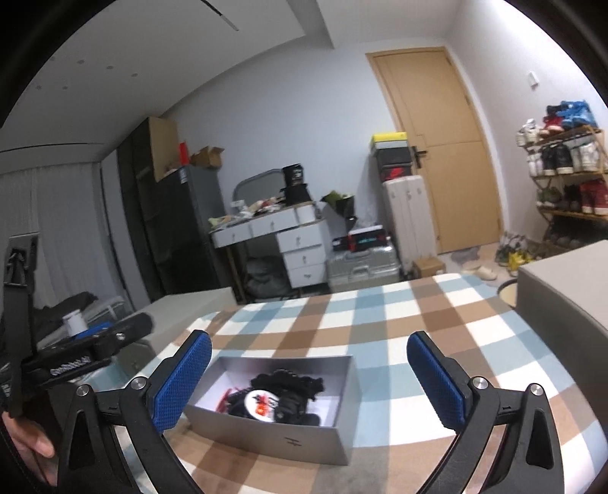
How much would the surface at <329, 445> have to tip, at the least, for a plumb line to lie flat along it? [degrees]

~3°.

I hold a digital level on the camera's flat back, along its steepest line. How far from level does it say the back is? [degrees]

~82°.

